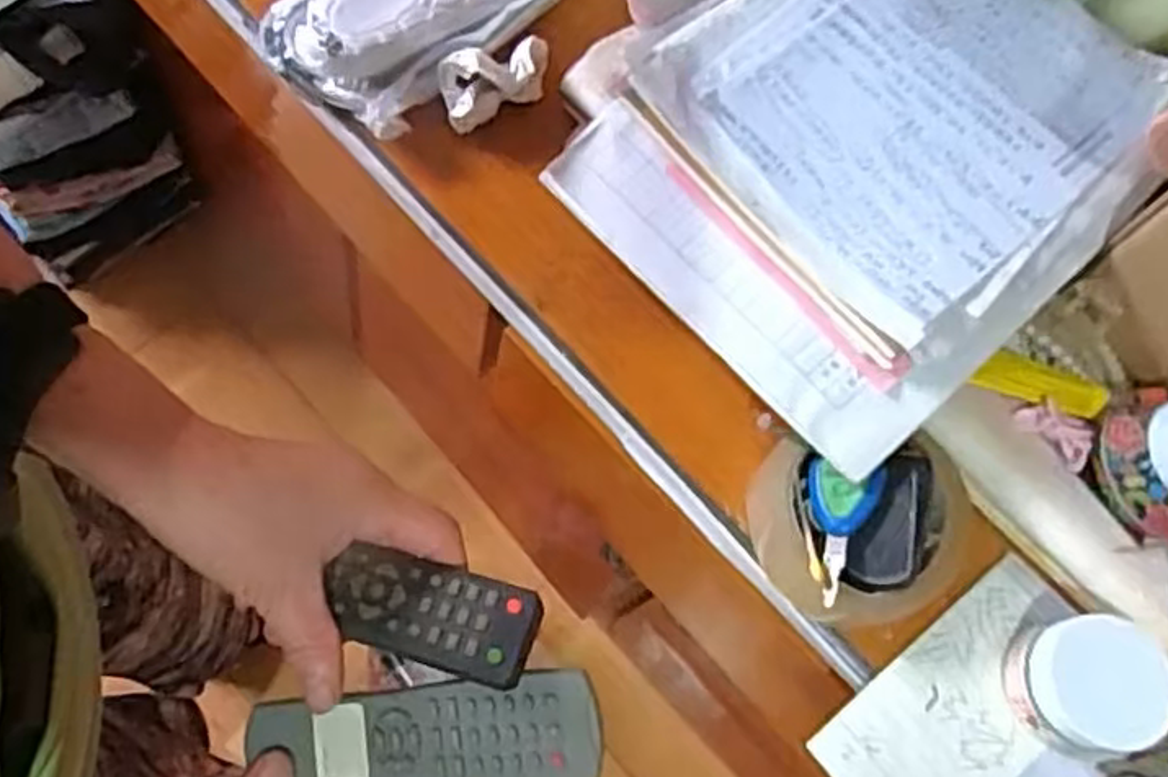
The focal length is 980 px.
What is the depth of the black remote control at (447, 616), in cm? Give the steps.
Edges: (323, 578), (532, 648)
Real span parallel to the image plane ≈ 8.6 cm
Span in pixels = √((532 - 323)² + (648 - 578)²) = 220 px
Distance from the camera = focal length · real span / span in pixels = 980 · 8.6 / 220 = 38.3 cm
